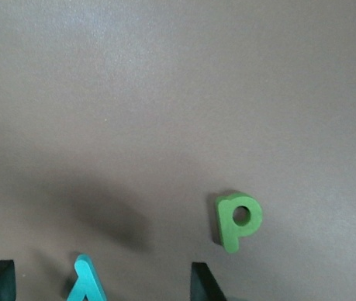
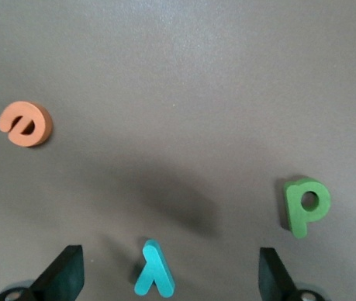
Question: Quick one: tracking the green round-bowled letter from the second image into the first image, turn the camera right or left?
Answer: left

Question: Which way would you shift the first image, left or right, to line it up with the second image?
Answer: right

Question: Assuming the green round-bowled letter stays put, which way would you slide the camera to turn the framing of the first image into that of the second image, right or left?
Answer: left

